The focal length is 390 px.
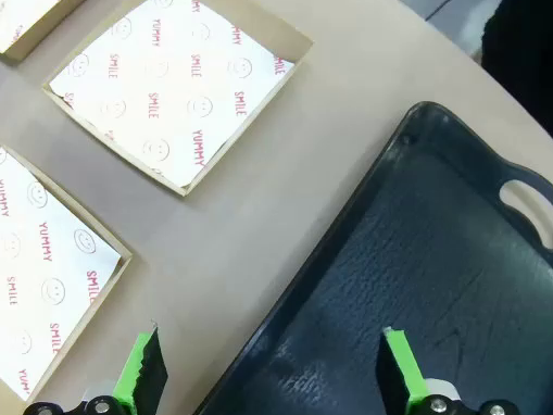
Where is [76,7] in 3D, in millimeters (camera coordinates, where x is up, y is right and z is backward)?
(170, -164, -271)

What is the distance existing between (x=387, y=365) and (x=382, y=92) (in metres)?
0.23

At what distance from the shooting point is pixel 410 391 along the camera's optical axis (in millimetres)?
93

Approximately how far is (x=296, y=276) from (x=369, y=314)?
0.06 metres

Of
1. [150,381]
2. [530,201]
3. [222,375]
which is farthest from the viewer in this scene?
[530,201]

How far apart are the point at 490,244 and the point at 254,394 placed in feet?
0.69

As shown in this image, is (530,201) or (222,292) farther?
(530,201)

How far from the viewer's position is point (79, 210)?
9.05 inches

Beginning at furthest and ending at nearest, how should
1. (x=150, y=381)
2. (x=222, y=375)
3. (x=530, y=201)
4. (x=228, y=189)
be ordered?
(x=530, y=201), (x=228, y=189), (x=222, y=375), (x=150, y=381)

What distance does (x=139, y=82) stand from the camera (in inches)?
10.35

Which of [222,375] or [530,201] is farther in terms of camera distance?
[530,201]

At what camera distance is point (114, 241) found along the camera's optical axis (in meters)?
0.23

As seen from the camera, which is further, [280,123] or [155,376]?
[280,123]

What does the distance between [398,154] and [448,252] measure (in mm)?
81

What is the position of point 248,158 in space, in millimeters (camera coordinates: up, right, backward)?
(33, -19, -264)

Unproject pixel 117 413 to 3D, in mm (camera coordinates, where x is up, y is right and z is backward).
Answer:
(-50, -39, -82)

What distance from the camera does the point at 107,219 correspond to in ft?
0.79

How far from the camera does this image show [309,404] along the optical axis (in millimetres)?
230

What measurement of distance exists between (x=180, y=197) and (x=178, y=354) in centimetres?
10.1

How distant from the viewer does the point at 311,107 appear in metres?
0.28

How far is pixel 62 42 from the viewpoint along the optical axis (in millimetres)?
262

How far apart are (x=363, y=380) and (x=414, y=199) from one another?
5.22 inches

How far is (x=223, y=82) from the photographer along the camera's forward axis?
27.3cm
